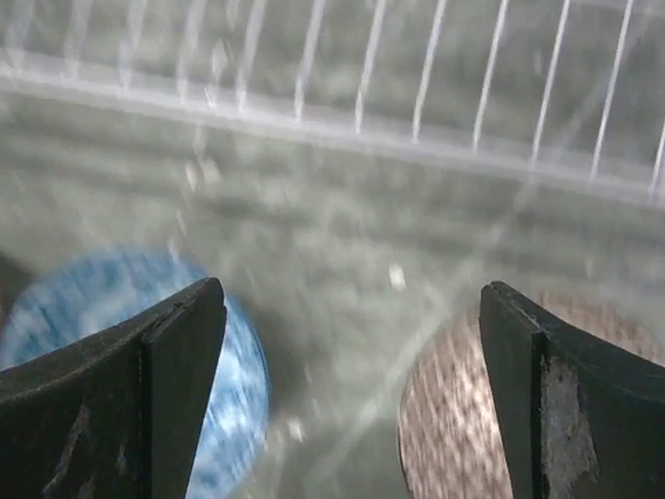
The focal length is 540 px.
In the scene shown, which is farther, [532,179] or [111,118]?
[111,118]

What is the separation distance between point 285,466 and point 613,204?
0.714ft

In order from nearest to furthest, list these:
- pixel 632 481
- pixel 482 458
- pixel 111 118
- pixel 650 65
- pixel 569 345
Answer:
pixel 632 481
pixel 569 345
pixel 482 458
pixel 650 65
pixel 111 118

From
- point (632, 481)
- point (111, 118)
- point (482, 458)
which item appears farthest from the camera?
point (111, 118)

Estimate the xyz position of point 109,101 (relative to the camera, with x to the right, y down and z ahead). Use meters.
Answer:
(-0.119, -0.079, 0.293)

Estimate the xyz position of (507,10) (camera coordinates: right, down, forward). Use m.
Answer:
(0.090, -0.123, 0.266)

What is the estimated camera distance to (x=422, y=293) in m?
0.277

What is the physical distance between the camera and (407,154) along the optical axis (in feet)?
0.903

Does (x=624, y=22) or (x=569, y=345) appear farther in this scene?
(x=624, y=22)

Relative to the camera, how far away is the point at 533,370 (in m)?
0.101

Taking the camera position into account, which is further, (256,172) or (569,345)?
(256,172)

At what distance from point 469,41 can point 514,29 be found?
2.4 cm

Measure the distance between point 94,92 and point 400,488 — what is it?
26.4cm

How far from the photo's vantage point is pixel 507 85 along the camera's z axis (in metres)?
0.268

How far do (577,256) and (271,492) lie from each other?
0.201 m

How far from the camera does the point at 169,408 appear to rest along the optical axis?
11.2cm

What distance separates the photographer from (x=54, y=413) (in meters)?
0.072

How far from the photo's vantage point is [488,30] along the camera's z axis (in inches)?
10.53

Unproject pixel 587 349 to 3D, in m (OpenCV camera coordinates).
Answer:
(0.045, 0.018, 0.092)

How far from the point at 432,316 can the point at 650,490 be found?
0.216 m

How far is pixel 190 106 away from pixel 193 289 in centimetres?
18.0

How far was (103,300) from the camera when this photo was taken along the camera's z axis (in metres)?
0.261

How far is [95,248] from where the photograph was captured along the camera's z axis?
0.975ft
